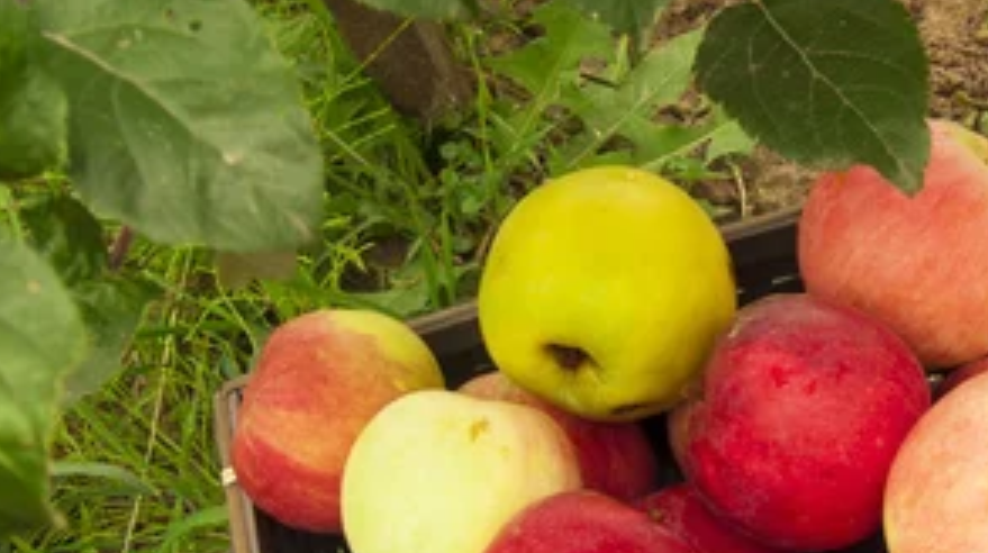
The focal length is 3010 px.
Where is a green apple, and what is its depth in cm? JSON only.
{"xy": [605, 291], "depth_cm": 85.5}
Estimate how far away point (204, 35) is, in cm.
57.6
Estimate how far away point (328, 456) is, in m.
0.889
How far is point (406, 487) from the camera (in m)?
0.857
